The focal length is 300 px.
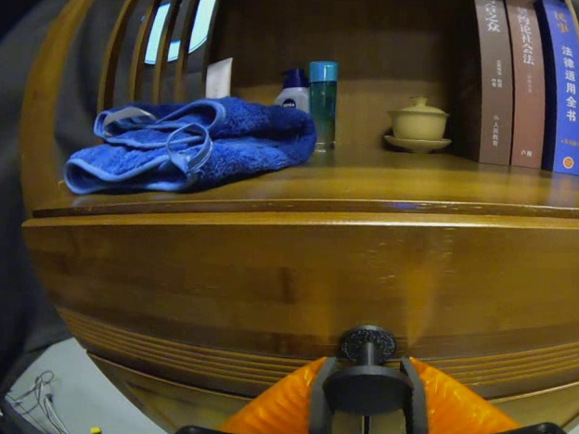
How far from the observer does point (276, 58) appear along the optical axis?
436mm

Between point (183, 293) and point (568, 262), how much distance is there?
0.189 metres

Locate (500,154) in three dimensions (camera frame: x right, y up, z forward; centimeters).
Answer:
(21.4, 8.3, 25.7)

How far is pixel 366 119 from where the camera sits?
43.5 centimetres

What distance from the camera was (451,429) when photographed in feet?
0.198

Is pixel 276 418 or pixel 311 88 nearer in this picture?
pixel 276 418

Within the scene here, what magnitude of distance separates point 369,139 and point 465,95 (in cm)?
16.7

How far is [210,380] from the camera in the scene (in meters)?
0.152

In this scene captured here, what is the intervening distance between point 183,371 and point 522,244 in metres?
0.200

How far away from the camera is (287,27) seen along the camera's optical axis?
41.2 centimetres

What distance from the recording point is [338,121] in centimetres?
44.6

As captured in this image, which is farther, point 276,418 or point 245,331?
point 245,331

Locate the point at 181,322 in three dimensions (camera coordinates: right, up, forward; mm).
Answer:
(-63, -62, 150)

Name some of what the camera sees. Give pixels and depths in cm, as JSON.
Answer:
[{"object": "bench", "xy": [418, 188], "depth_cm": 14.3}, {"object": "drawer", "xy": [364, 296], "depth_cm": 12.2}]

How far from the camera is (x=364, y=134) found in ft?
1.454

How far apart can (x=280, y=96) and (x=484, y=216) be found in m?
0.370

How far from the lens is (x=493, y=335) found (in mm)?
111
